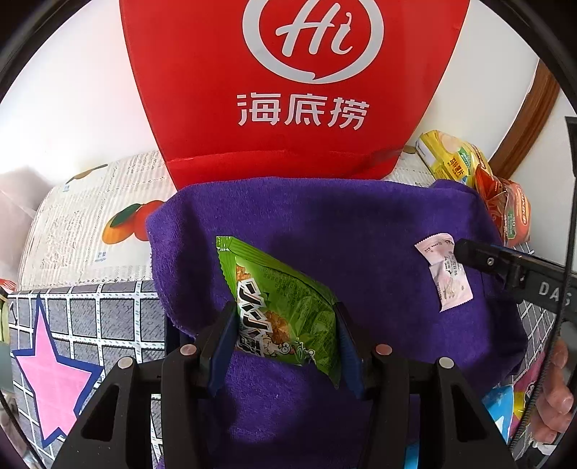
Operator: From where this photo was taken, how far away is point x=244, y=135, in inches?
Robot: The depth is 5.8 in.
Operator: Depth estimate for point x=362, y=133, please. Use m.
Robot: Its depth is about 0.155 m.
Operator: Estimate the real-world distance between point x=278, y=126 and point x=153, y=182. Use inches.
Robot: My estimate is 6.2 in.
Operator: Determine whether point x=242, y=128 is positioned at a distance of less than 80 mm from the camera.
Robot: No.
